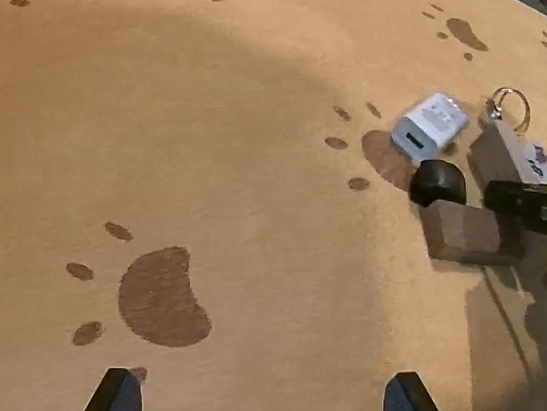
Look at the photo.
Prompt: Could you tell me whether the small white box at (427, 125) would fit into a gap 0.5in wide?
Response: no

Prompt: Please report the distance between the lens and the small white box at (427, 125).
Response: 278mm

